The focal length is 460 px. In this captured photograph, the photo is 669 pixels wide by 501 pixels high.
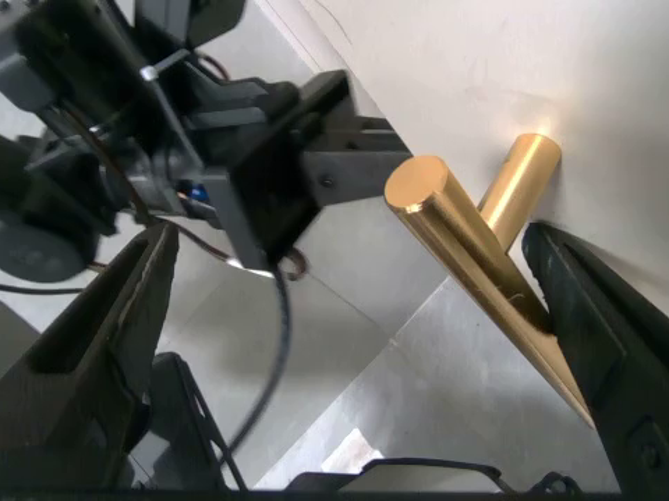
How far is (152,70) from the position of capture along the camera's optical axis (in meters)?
0.202

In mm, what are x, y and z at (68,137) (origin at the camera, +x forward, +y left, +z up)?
(218, 129, 56)

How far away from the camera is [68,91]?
19.6 centimetres

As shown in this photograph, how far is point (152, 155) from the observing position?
22.3 cm

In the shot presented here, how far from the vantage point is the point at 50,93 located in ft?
0.629

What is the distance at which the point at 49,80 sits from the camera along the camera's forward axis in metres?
0.189

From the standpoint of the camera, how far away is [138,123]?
218 millimetres

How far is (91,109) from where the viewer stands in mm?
204

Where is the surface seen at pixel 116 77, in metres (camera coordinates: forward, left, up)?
(0.206, 0.100, 0.080)

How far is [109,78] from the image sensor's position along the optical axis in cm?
20.5

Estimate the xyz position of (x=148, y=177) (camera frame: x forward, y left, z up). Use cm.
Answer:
(22.7, 9.3, 3.7)

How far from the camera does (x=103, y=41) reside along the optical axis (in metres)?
0.199
